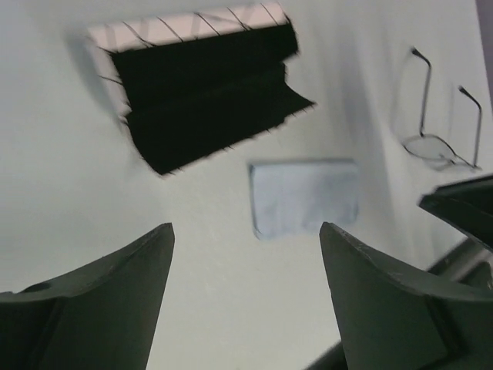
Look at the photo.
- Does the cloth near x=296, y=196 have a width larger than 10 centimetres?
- no
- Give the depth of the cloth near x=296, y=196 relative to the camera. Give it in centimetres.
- 29.6 centimetres
